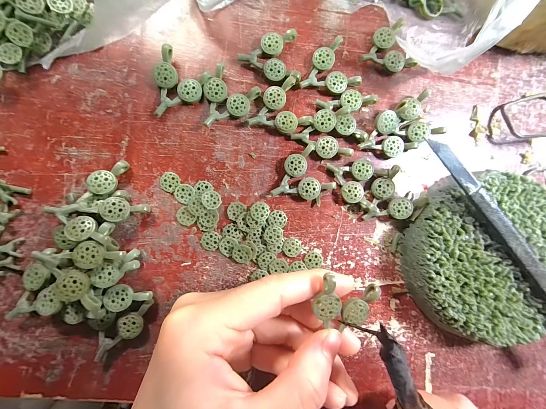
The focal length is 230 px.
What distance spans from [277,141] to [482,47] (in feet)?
0.388

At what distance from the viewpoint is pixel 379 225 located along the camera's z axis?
0.504ft

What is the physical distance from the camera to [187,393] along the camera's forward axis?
81mm

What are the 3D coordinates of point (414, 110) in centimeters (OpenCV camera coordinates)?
(9.2, -6.1, 15.1)

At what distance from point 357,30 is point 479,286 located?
177 mm

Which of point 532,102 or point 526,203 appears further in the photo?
point 532,102

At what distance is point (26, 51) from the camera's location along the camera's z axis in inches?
5.01

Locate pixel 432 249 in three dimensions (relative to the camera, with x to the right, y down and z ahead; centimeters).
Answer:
(9.3, 2.6, 13.4)

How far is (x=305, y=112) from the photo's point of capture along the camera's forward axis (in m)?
0.151

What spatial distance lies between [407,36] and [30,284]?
0.904 ft

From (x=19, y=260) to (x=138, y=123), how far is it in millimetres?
101

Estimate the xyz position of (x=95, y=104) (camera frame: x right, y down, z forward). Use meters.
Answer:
(-0.105, -0.060, 0.137)

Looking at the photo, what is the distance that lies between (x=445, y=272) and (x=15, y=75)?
272 mm

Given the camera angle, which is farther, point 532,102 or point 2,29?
point 532,102

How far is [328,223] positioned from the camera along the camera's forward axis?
150mm

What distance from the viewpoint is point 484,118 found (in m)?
0.163

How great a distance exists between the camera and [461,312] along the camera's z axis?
0.133 m

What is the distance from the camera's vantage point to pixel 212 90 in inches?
5.48

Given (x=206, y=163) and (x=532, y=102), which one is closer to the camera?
(x=206, y=163)

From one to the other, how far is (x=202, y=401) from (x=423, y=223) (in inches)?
5.62

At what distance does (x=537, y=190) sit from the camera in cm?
14.0
